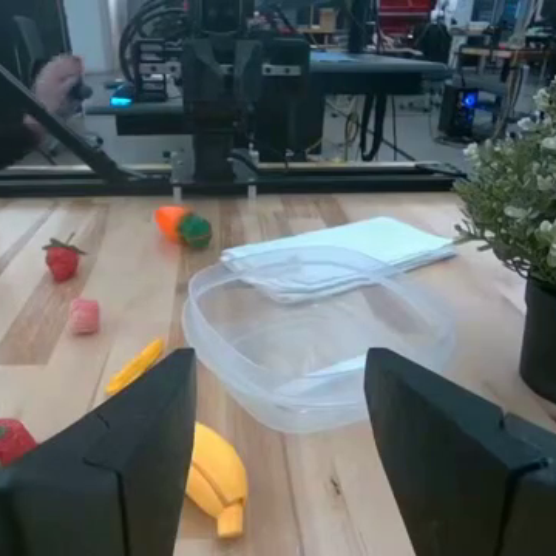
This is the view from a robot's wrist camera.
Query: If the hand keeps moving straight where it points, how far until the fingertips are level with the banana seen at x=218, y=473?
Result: 0.103 metres.
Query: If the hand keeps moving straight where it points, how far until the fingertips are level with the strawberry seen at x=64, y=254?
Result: 0.366 metres.
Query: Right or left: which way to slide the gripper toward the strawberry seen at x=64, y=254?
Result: Left.
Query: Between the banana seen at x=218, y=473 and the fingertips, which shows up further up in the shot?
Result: The fingertips.
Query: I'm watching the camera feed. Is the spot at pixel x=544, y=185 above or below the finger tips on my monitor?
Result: Above.
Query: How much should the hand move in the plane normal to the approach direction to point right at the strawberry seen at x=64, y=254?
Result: Left by 0.175 metres and down by 0.087 metres.
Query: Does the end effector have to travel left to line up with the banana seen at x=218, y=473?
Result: Yes.
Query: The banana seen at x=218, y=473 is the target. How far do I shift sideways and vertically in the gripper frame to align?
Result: Left by 0.018 metres and down by 0.119 metres.
